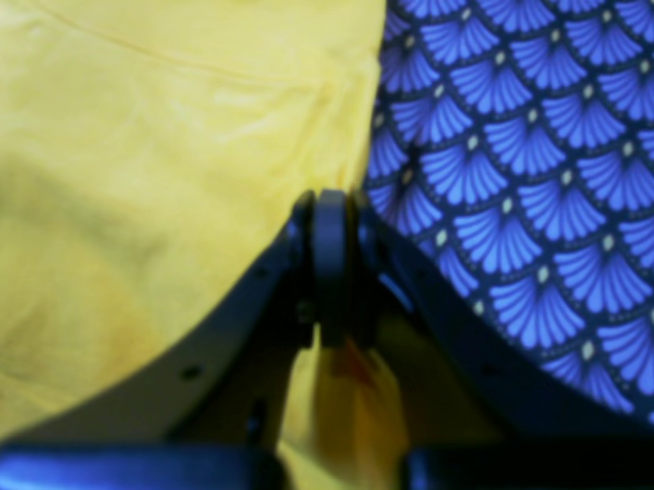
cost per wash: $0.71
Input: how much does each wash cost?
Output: each wash costs $0.71.
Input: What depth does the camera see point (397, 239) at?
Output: approximately 9.1 cm
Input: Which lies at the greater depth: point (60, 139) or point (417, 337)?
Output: point (60, 139)
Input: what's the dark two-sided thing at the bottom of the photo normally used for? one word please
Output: gripping
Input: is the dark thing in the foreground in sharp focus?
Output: no, it looks pretty blurry.
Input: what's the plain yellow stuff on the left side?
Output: a piece of yellow fabric
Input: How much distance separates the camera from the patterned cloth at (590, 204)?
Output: approximately 13.2 cm
